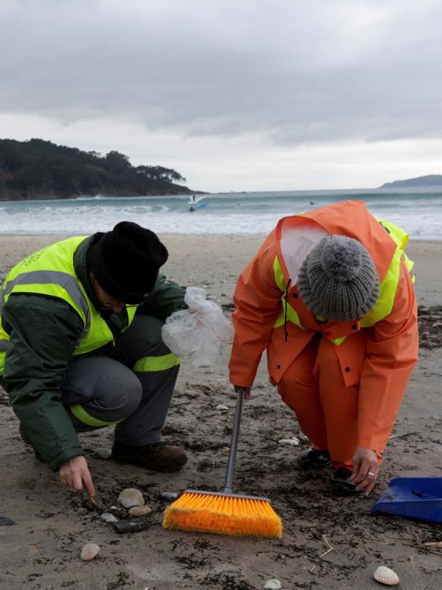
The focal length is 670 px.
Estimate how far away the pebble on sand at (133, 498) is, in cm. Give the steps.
Opposite edges: (117, 500), (145, 500)
Real size ≈ 10.9 cm
Size in the image = 145 - 117 = 28 px
Distance from the camera = focal length × real size / size in the image = 670 × 10.9 / 28 = 260.8 cm
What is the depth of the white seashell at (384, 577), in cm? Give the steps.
Opposite edges: (373, 573), (399, 582)
Real size ≈ 8.9 cm
Size in the image = √((399 - 373)² + (582 - 573)²) = 28 px
Distance from the camera = focal length × real size / size in the image = 670 × 8.9 / 28 = 213.0 cm
